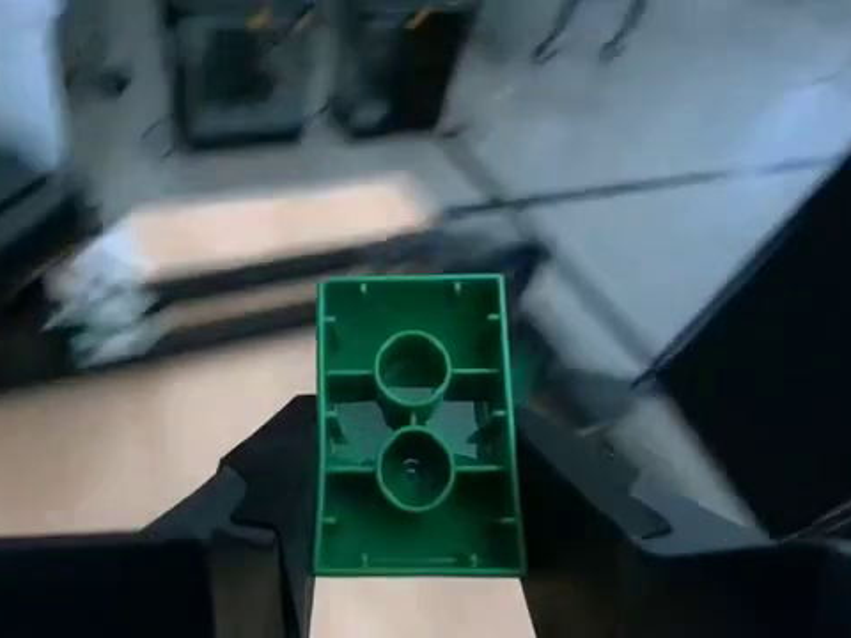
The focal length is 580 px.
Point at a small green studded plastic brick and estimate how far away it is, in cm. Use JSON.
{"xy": [419, 486], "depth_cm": 8.9}
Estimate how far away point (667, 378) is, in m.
1.576
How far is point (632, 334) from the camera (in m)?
1.759
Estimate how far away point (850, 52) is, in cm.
403.3
